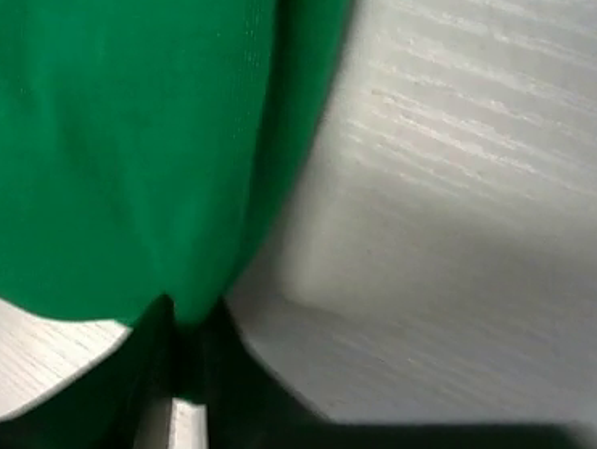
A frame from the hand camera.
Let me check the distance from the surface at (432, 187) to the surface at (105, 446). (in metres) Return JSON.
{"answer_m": 0.072}
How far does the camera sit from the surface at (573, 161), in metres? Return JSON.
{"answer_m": 0.099}
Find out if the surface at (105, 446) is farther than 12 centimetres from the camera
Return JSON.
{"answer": false}
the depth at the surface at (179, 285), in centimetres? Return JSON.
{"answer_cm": 13.6}
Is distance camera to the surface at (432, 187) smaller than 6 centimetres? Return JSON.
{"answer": false}
